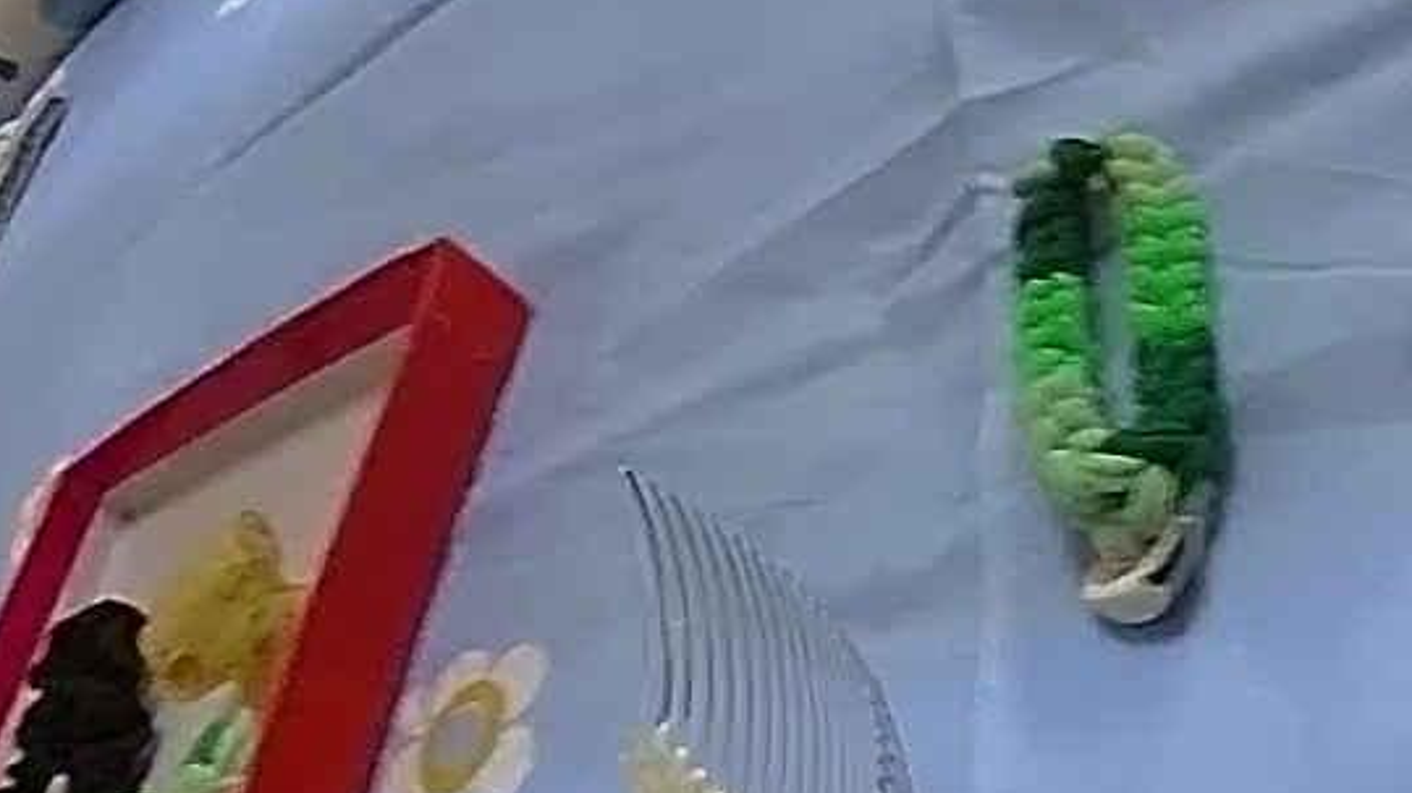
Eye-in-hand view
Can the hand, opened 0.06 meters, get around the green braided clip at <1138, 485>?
Yep.

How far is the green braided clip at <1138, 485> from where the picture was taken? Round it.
0.20 meters.

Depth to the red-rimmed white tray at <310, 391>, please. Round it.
0.40 meters.

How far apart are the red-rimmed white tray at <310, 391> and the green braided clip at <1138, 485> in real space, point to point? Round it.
0.28 meters.

